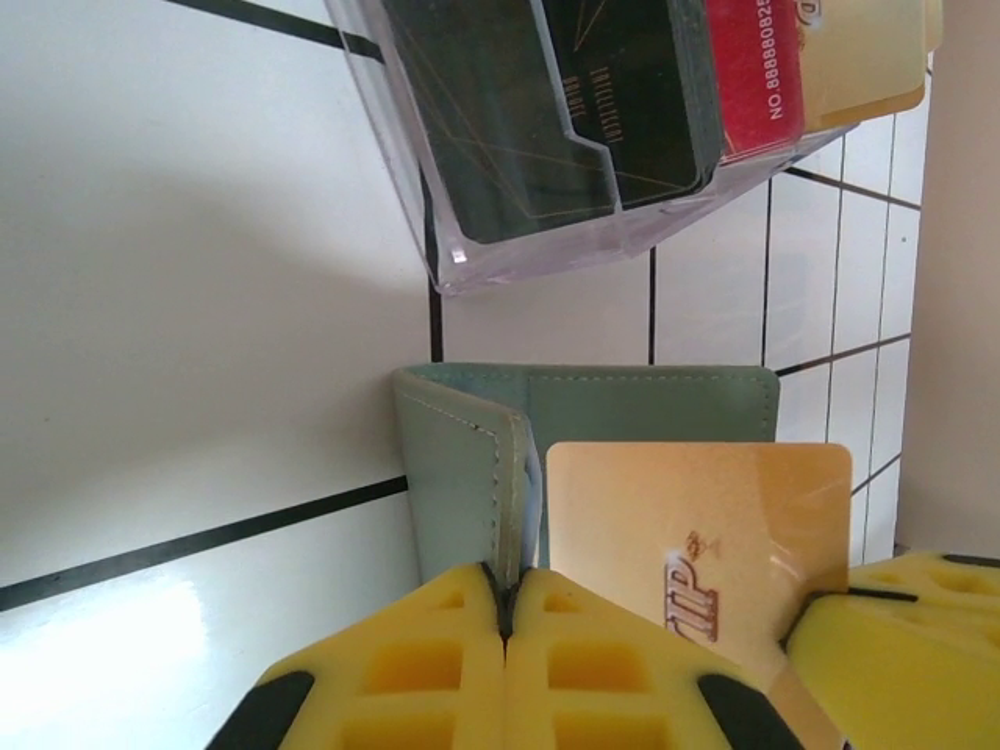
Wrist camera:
Query: What should the robot do to move the red card at pixel (755, 32) to where the tan credit card at pixel (710, 538) is? Give the distances along the camera's left/right, up/down and forward/back.
Result: left by 0.021 m, down by 0.109 m and back by 0.029 m
Query: Considering only the vertical axis of the image, is the red card at pixel (755, 32) down or up from the card holder at pixel (480, 425)?
Result: up
Query: which direction does the tan credit card at pixel (710, 538) need to be dragged to reach the card holder at pixel (480, 425), right or left?
Result: left
Query: Which is it for the red card at pixel (755, 32) to reach the card holder at pixel (480, 425): farther from the camera, or closer to it?
Result: closer
